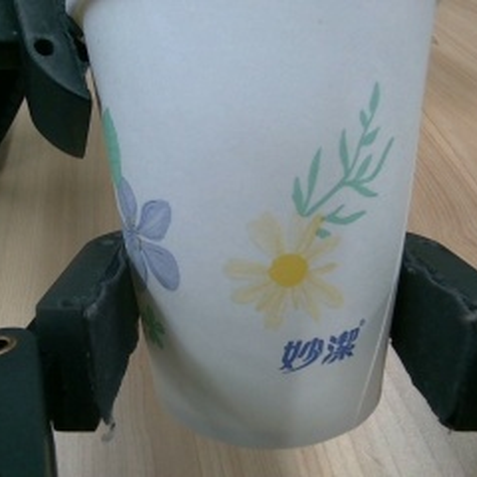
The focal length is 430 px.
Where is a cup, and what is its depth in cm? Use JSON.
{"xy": [261, 199], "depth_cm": 6.6}
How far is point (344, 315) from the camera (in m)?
0.077
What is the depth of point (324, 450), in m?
0.181
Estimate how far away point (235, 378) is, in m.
0.080
